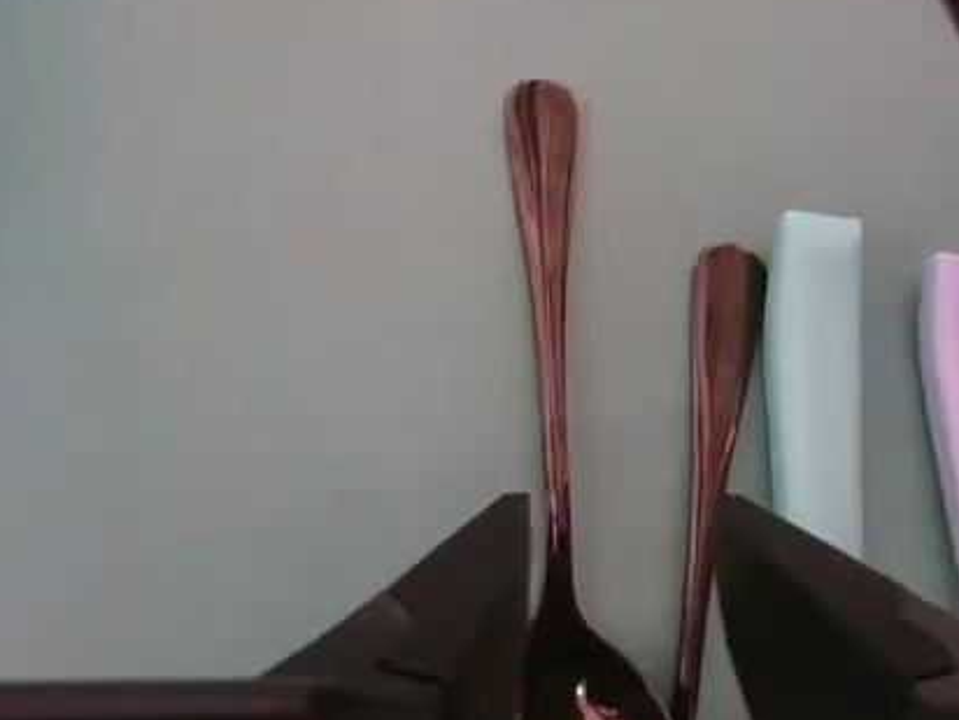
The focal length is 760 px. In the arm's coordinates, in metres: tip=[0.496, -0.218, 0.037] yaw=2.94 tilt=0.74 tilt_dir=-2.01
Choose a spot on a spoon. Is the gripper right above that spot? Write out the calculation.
Spoon: at (587, 693)
Going straight down, the gripper lands at: (573, 559)
Offset right in the image ≈ 0.002 m
Offset up in the image ≈ -0.023 m
Image right, in the arm's axes = (cos(yaw), sin(yaw)) = (cos(2.94), sin(2.94)) = (-0.980, 0.200)
Image up, in the arm's axes = (-sin(yaw), cos(yaw)) = (-0.200, -0.980)
Move = offset right * image right + offset up * image up = 0.002 * (-0.980, 0.200) + (-0.023) * (-0.200, -0.980) = (0.003, 0.023) m
New position = tip + move = (0.496, -0.218) + (0.003, 0.023) = (0.499, -0.195) m
Distance to move = sqrt(0.003^2 + 0.023^2) = 0.023 m
Lined up (within 0.02 m)? 0.023 >= 0.02, so no
